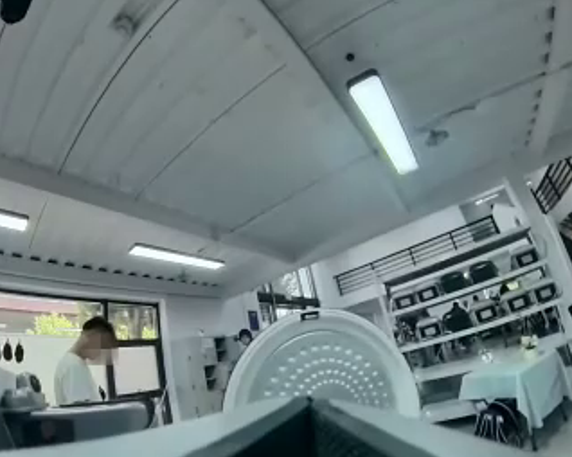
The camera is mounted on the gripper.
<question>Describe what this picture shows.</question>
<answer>A tilted, wide-angle view of a bright indoor room with a pale ceiling and lit lamps, a person near a window on the left, a round perforated object in the lower middle, and shelves and a cloth-covered table on the right.</answer>
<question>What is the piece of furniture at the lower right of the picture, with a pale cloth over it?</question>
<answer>A table</answer>
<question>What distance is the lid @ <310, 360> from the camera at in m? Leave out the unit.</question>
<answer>0.32</answer>
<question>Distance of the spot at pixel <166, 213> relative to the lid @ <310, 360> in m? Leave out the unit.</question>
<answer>2.75</answer>
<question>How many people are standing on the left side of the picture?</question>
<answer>There is one person standing on the left side.</answer>
